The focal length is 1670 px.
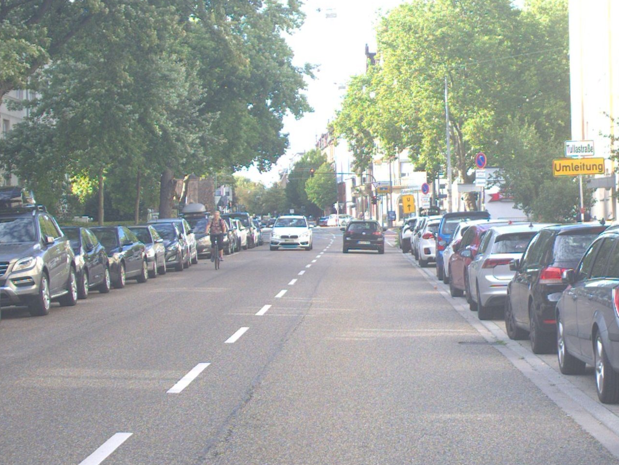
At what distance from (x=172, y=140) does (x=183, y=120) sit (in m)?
4.40

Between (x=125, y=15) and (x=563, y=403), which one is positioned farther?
(x=125, y=15)

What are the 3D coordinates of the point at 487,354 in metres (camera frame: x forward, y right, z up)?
(19.54, 2.09, -1.42)

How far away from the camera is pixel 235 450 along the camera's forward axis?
36.5 ft

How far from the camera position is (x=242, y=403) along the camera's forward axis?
13942mm

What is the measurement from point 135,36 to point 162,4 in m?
1.54

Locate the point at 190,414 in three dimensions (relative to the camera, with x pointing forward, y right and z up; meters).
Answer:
(13.19, -0.94, -1.42)

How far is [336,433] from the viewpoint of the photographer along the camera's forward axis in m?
12.0

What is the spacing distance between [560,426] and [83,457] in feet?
12.4

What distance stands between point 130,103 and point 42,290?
122ft

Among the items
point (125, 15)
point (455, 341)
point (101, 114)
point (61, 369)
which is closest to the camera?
point (61, 369)

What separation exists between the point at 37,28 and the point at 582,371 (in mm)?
31280

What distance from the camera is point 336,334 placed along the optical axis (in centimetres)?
2264

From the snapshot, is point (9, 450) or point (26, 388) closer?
point (9, 450)

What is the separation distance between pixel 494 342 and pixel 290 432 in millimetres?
9803

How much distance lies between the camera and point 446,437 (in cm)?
1188

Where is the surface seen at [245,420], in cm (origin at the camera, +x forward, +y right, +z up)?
(1267, -48, -142)

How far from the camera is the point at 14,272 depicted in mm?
26821

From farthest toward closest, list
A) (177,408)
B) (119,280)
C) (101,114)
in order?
(101,114)
(119,280)
(177,408)

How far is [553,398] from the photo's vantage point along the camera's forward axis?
48.0 feet

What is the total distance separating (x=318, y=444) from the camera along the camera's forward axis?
1141cm

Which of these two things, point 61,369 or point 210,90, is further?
point 210,90

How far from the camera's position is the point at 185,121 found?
7008 centimetres
